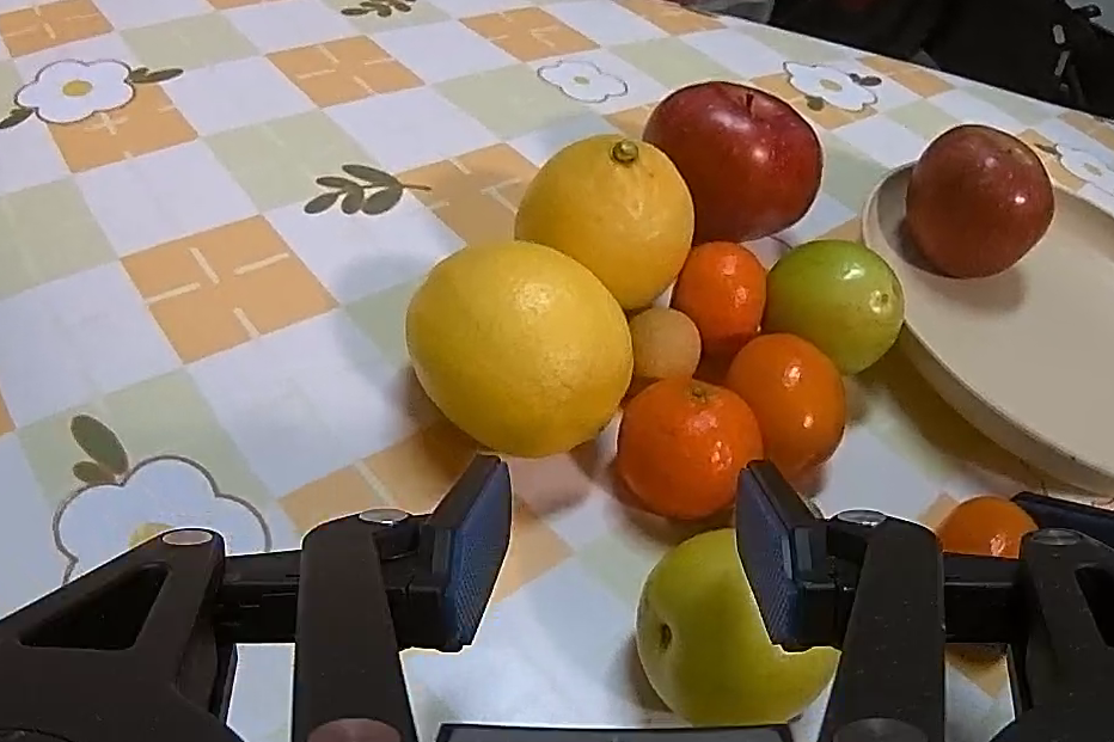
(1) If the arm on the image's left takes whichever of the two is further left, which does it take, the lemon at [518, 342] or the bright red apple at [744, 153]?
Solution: The lemon.
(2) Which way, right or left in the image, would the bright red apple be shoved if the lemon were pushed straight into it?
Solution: Right.
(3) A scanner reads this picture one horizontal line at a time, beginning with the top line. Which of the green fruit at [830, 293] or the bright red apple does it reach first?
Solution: The bright red apple.
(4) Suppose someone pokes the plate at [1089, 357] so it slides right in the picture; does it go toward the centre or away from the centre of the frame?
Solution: Away from the centre.
